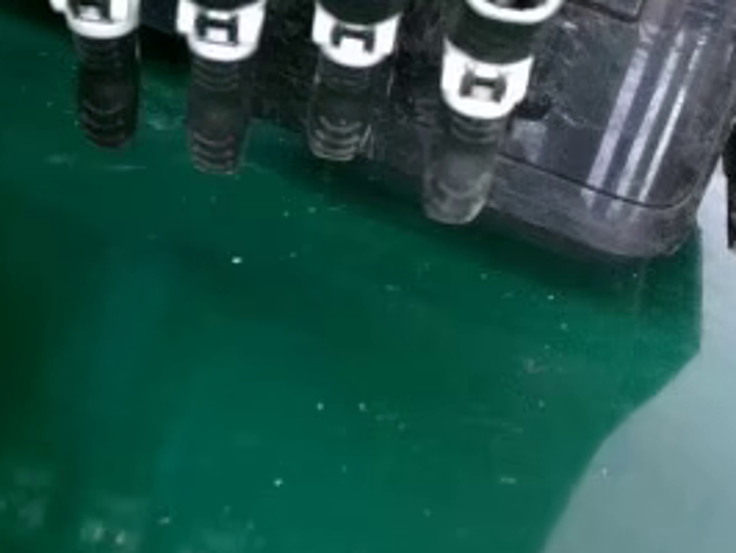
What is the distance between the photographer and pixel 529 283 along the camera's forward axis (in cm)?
22.5

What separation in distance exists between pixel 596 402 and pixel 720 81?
0.236ft

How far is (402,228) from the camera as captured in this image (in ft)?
0.763

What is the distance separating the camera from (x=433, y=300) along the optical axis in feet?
0.678

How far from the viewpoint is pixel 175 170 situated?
226mm

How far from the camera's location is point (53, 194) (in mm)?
202

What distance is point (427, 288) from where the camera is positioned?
8.31 inches

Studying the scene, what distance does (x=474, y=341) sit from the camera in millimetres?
197

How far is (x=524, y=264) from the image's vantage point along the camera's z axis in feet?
0.761

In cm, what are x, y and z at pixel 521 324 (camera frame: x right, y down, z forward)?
(3.1, 1.0, 20.8)

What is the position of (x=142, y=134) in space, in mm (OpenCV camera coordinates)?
(-53, -33, 237)

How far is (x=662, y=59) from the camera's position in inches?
8.03

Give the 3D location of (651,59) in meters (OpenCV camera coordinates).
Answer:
(0.058, -0.044, 0.205)
